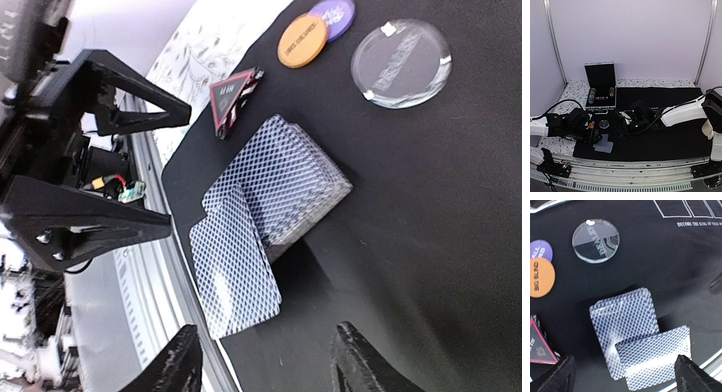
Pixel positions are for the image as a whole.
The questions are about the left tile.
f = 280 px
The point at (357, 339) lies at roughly 0.076 metres from the camera.
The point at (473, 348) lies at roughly 0.092 metres from the camera.
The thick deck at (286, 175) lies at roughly 0.158 metres from the camera.
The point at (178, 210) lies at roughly 0.271 metres from the camera.
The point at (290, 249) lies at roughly 0.176 metres from the camera.
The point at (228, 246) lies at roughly 0.173 metres from the camera.
